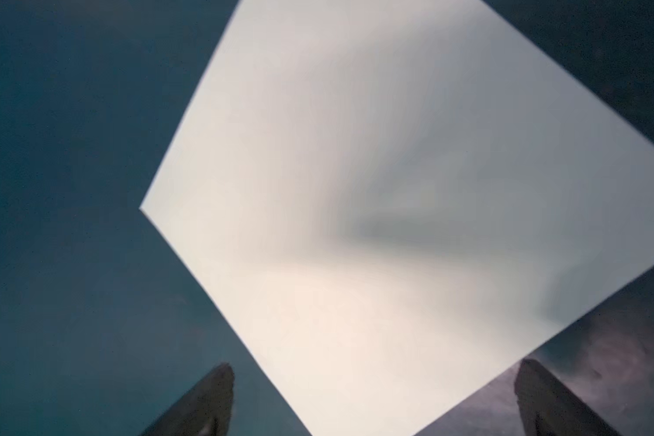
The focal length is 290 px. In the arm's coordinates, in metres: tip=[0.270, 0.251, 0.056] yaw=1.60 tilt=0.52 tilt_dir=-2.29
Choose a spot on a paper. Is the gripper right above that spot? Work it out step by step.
Paper: pixel (404, 199)
Spot straight below the gripper: (401, 319)
Gap right in the image ≈ 0.000 m
Gap up in the image ≈ 0.051 m
Image right, in the arm's axes = (cos(yaw), sin(yaw)) = (cos(1.60), sin(1.60)) = (-0.029, 1.000)
Image up, in the arm's axes = (-sin(yaw), cos(yaw)) = (-1.000, -0.029)
Move = gap right * image right + gap up * image up = 0.000 * (-0.029, 1.000) + 0.051 * (-1.000, -0.029) = (-0.051, -0.001) m
New position = tip + move = (0.270, 0.251) + (-0.051, -0.001) = (0.219, 0.250) m
Length of the move = sqrt((-0.051)^2 + (-0.001)^2) = 0.051 m
Lined up (within 0.02 m)? 0.051 >= 0.02, so no
